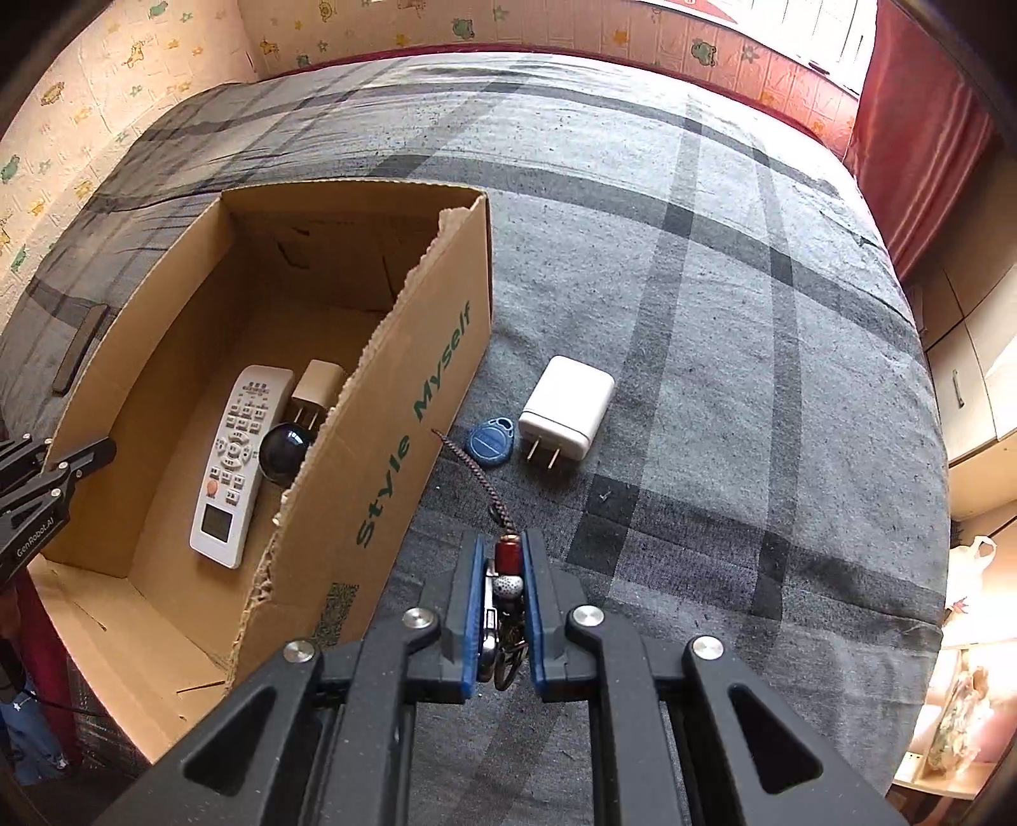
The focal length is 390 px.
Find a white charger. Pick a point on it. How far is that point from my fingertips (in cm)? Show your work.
Where the fingertips would meet: at (504, 548), depth ≈ 12.9 cm
White charger: at (563, 414), depth ≈ 21.3 cm
Forward = object depth - fingertip depth = 21.3 - 12.9 = 8.4 cm
Right of the fingertips ≈ 3.3 cm
Down from the fingertips ≈ -5.1 cm
Distance = sqrt(forward^2 + right^2 + down^2) = sqrt(8.4^2 + 3.3^2 + (-5.1)^2) = 10.4 cm
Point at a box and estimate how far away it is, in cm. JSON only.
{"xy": [368, 276], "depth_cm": 23.9}
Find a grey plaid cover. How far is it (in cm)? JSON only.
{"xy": [757, 494], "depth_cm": 20.6}
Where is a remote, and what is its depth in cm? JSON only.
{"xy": [259, 397], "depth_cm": 21.8}
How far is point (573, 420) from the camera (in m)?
0.211
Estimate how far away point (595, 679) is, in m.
0.064
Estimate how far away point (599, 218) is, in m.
0.303
